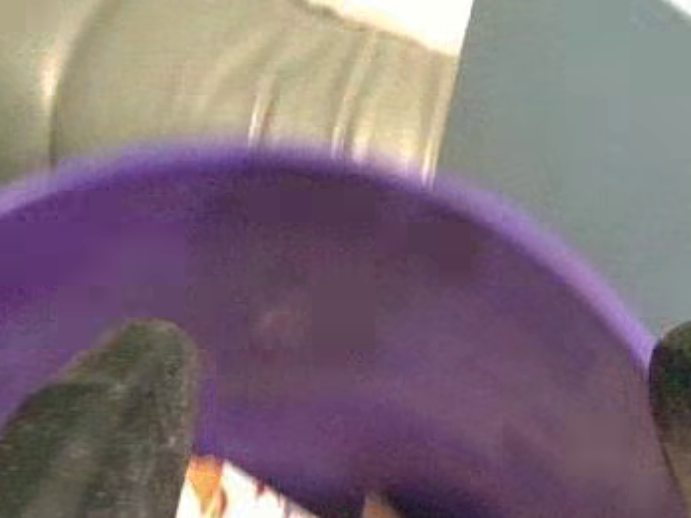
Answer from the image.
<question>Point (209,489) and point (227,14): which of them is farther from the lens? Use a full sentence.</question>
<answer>Measured from the camera, the farther of point (209,489) and point (227,14) is point (227,14).</answer>
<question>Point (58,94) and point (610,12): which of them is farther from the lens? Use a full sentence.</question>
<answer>Measured from the camera, the farther of point (58,94) and point (610,12) is point (58,94).</answer>
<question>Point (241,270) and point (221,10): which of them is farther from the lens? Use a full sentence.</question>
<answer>Measured from the camera, the farther of point (241,270) and point (221,10) is point (221,10).</answer>
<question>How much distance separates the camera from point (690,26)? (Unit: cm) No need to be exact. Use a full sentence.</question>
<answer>In this image, the depth of point (690,26) is roughly 28 centimeters.</answer>
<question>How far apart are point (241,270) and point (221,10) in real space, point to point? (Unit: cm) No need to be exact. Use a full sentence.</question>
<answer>As the crow flies, point (241,270) to point (221,10) is 32 centimeters.</answer>
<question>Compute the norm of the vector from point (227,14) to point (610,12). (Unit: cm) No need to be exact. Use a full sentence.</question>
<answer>The real-world distance between point (227,14) and point (610,12) is approximately 34 centimeters.</answer>
